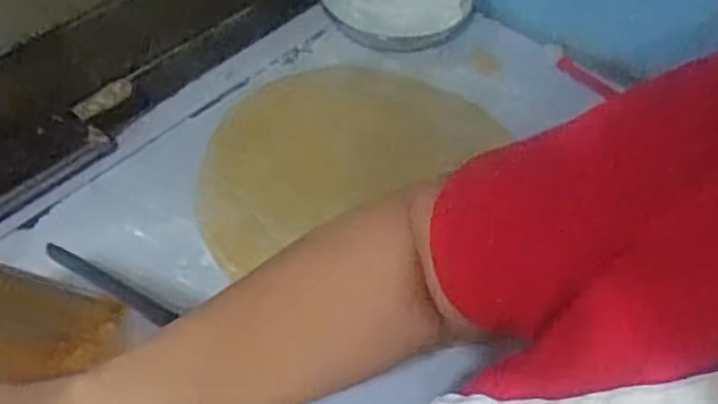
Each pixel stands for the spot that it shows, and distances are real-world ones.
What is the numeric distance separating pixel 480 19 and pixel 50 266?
0.801 meters

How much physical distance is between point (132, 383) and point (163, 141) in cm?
73.0

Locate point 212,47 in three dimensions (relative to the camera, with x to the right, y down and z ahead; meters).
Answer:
(-0.225, -0.237, 1.125)

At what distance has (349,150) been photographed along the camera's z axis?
102.9 centimetres

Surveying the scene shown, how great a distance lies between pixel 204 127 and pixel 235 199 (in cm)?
19.5

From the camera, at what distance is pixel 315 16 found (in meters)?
1.275

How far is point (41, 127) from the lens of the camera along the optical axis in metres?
0.925

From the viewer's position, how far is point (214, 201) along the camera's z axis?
35.92 inches

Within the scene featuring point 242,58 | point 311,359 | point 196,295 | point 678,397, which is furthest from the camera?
point 242,58

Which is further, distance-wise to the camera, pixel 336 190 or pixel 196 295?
pixel 336 190

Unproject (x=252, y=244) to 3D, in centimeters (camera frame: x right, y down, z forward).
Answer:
(-13.2, 5.2, 89.7)

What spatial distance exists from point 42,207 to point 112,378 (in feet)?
2.039

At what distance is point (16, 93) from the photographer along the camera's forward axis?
89.5cm

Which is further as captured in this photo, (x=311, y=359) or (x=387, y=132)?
(x=387, y=132)

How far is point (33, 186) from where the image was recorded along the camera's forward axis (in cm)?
91.2

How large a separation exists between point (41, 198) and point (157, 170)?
0.515ft

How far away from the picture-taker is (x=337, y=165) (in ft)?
3.314

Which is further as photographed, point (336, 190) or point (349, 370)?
point (336, 190)

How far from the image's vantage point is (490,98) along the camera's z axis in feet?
3.843

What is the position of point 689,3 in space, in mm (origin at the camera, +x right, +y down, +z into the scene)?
(464, -278, 1033)

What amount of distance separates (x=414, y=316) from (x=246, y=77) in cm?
78.7

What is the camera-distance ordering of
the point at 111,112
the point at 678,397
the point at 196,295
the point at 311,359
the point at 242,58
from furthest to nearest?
the point at 242,58, the point at 111,112, the point at 196,295, the point at 311,359, the point at 678,397

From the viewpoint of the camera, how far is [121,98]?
0.995 m
